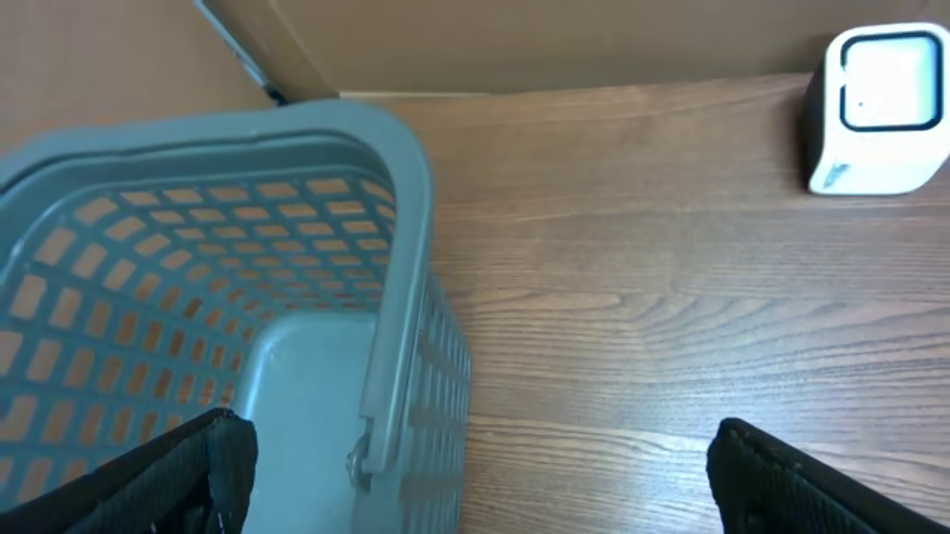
tool tip to the grey basket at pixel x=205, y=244 ... 34.9 cm
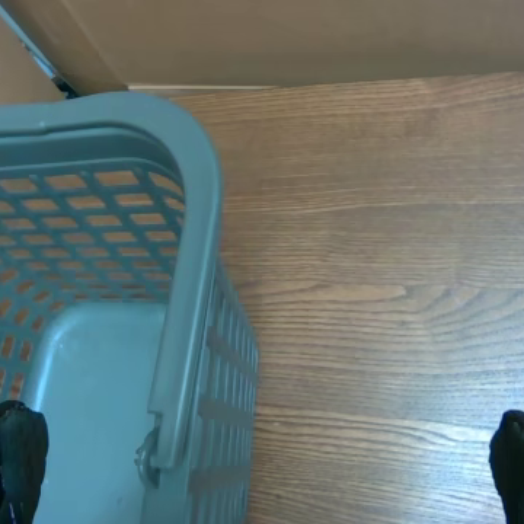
tool tip to the grey basket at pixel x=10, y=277 ... 39.7 cm
